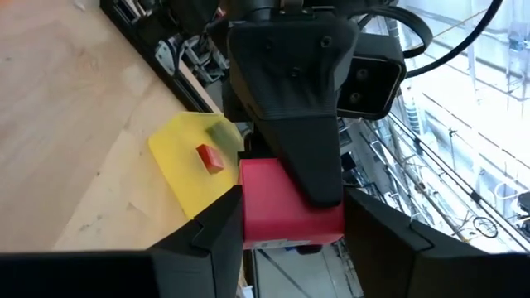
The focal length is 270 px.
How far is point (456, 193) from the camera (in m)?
4.52
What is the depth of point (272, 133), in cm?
10.4
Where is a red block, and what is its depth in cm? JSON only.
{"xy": [210, 156], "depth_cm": 50.1}
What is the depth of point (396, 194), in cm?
542.5
